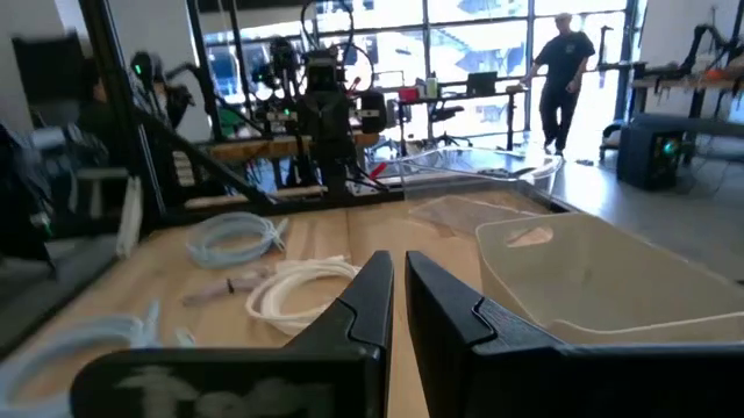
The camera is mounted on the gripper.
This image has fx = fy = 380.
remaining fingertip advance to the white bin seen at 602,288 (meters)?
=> About 0.248 m, forward only.
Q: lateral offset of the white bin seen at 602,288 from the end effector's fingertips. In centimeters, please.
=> For the white bin seen at 602,288: 23.5 cm to the right.
